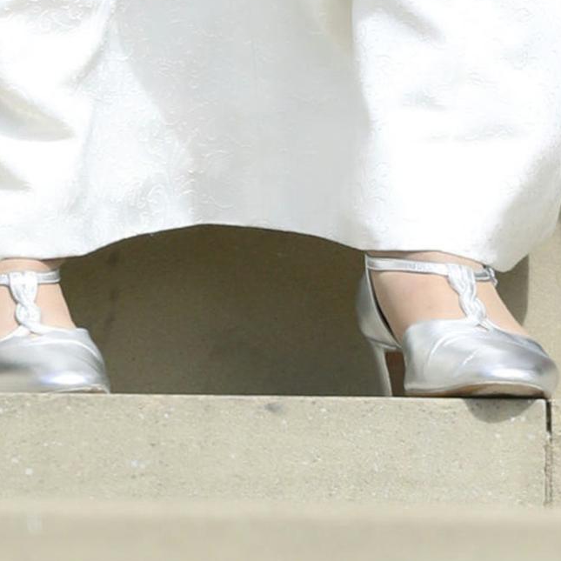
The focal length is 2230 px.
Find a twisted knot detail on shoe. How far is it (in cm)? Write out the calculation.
Position in the image: (27, 302)
Edges: (19, 272), (35, 333)
Size in the image = √((35 − 19)² + (333 − 272)²) = 63 px
Real size ≈ 3.9 cm
Distance = focal length × real size / size in the image = 2230 × 3.9 / 63 = 138.0 cm
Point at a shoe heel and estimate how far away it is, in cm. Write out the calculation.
Position in the image: (389, 370)
Edges: (381, 346), (397, 396)
Size in the image = √((397 − 381)² + (396 − 346)²) = 52 px
Real size ≈ 3.4 cm
Distance = focal length × real size / size in the image = 2230 × 3.4 / 52 = 145.8 cm
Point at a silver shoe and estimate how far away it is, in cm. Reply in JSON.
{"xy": [14, 350], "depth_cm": 131.7}
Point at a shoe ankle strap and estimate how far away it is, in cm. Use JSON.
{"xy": [7, 279], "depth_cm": 136.6}
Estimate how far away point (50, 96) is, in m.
1.357
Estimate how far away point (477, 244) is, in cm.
136.2
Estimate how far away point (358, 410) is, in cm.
127.0
